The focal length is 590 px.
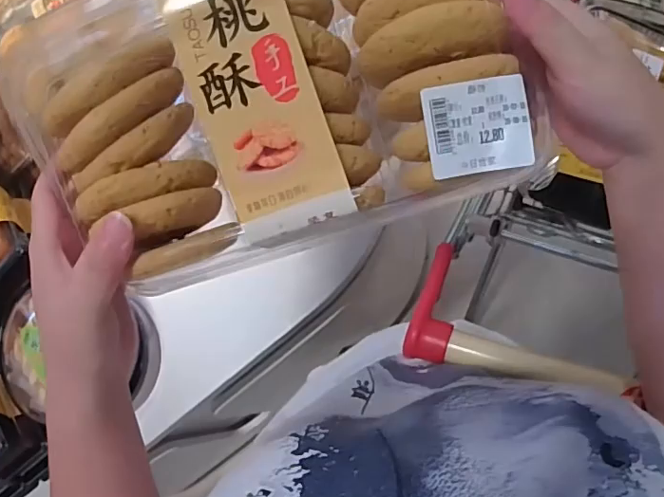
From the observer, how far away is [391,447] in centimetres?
27.8

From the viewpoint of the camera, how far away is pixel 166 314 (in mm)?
791

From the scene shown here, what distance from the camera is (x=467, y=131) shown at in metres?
0.238

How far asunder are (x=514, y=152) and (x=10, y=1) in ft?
2.689

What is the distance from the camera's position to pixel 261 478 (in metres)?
0.272

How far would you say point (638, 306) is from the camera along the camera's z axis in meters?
0.302

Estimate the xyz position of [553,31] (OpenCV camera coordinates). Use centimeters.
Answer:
(9.0, -9.0, 21.8)

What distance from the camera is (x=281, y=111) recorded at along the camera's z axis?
235 millimetres

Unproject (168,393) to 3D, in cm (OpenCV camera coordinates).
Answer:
(-22.7, 19.7, 76.0)

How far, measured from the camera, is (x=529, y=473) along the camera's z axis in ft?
0.779

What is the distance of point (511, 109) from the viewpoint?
0.764ft

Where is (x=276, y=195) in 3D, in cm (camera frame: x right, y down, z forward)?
(-2.4, -2.2, 24.9)

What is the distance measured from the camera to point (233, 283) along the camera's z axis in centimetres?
80.4
